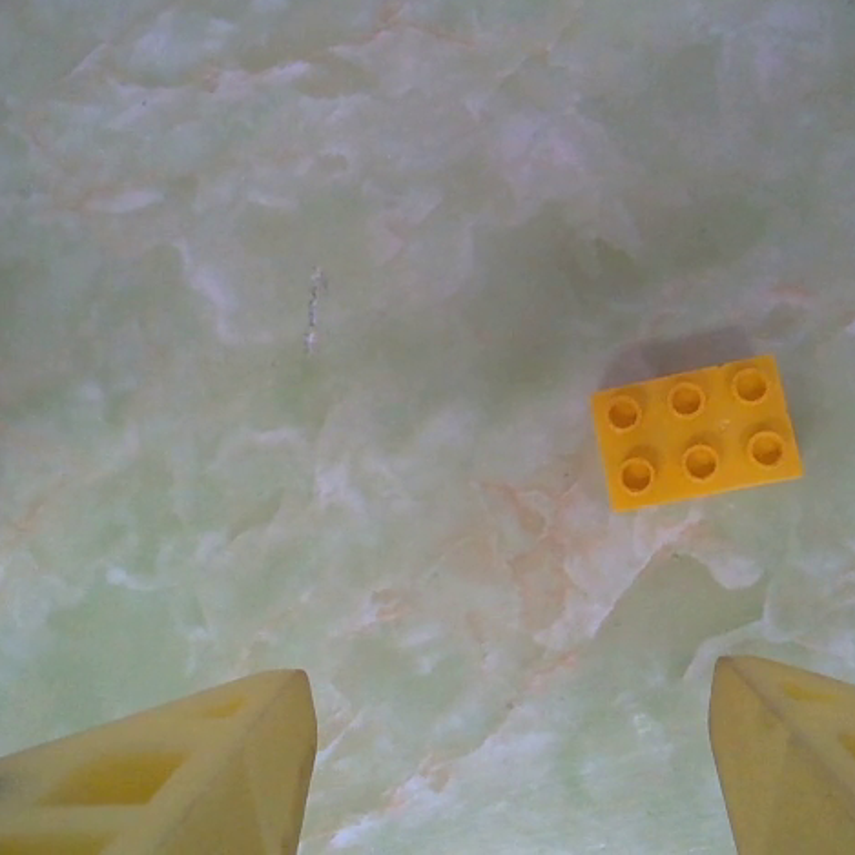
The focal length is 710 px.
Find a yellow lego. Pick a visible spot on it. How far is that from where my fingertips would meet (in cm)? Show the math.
Where the fingertips would meet: at (510, 696), depth ≈ 9.3 cm
Yellow lego: at (708, 431), depth ≈ 17.9 cm
Ahead = object depth - fingertip depth = 17.9 - 9.3 = 8.6 cm
Right of the fingertips ≈ 5.1 cm
Down from the fingertips ≈ -3.3 cm
Total distance = sqrt(ahead^2 + right^2 + down^2) = sqrt(8.6^2 + 5.1^2 + (-3.3)^2) = 10.5 cm
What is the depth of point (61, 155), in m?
0.257
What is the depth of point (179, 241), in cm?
24.2
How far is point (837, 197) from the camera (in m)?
0.199
